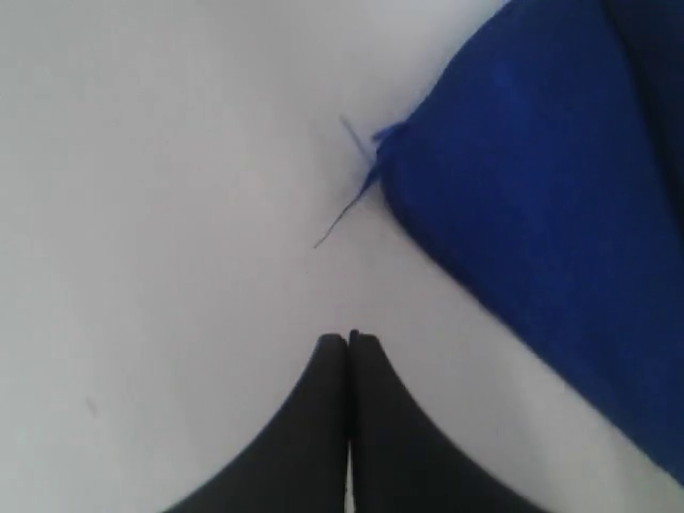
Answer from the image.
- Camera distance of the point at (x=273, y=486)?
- 0.064 m
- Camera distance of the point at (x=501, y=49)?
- 0.232 m
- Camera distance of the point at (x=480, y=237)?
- 0.215 m
